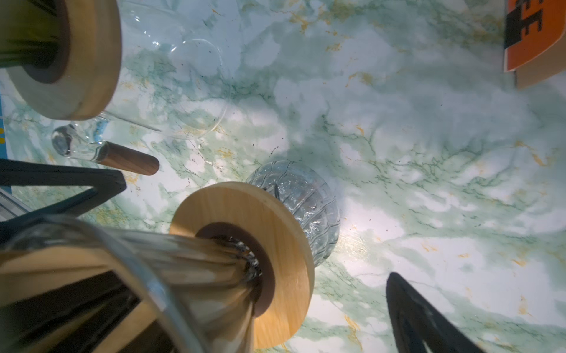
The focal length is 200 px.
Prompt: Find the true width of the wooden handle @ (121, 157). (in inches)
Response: 0.8 in wide.

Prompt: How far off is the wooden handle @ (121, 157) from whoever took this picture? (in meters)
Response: Roughly 0.186 m.

